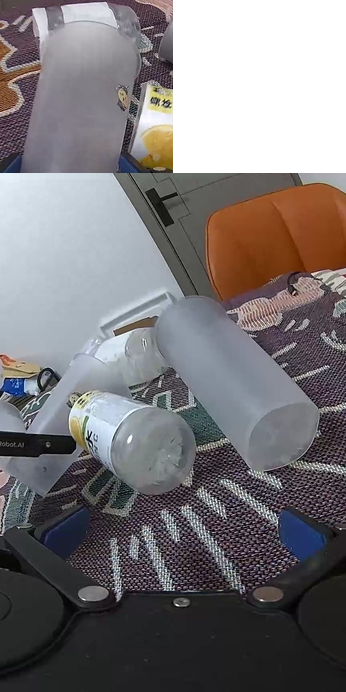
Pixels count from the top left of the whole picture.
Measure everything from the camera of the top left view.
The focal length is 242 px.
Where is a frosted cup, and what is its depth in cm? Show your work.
Pixel: (76, 111)
Edge pixels: (30, 120), (123, 136)
Apparent size = sqrt((123 - 30)**2 + (136 - 120)**2) = 94 px
True size ~ 5.8 cm
Distance from the camera = focal length * true size / apparent size = 242 * 5.8 / 94 = 14.9 cm
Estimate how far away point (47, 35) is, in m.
0.21
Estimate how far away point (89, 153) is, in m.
0.13
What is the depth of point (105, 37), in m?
0.17
